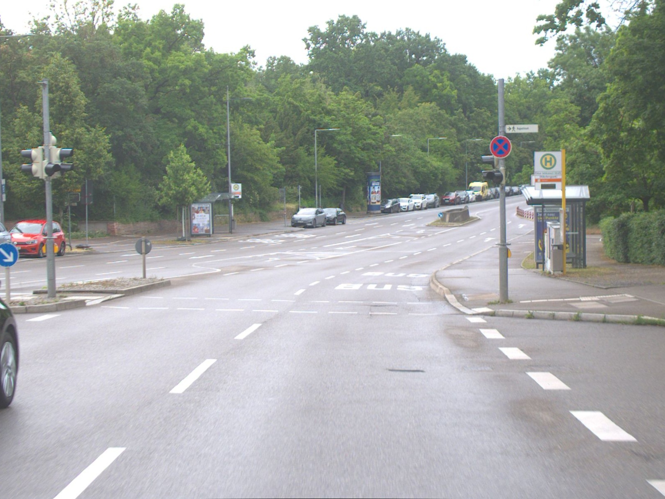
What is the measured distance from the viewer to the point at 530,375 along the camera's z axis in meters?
14.4

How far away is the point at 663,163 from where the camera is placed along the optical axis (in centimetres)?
4707

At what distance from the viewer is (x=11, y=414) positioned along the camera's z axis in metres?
11.4

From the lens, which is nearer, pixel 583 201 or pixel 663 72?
pixel 663 72

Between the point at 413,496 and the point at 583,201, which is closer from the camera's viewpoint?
the point at 413,496

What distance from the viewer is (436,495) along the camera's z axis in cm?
825

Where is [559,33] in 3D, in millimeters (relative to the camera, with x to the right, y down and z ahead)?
(6187, -5840, 38932)

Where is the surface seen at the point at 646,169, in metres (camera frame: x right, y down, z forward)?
(11.41, -2.91, 51.94)

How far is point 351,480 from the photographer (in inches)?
341

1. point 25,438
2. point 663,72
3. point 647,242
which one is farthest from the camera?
point 647,242

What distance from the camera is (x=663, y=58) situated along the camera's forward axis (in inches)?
1409

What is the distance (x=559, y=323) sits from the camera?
860 inches

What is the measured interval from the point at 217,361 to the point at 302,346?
2.36m

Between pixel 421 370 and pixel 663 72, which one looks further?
pixel 663 72

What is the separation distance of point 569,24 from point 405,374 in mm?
25810

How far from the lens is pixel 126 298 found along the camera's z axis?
28.3 metres

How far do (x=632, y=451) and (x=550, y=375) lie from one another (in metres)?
4.76

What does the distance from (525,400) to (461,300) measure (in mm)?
16920

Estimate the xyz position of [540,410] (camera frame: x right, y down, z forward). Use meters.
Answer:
(1.71, 1.32, 11.73)

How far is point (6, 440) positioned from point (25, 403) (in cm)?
189

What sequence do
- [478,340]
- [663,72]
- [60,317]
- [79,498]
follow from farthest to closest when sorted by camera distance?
[663,72] > [60,317] > [478,340] > [79,498]

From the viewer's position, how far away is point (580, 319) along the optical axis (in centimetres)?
2202

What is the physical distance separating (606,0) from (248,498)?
32960mm
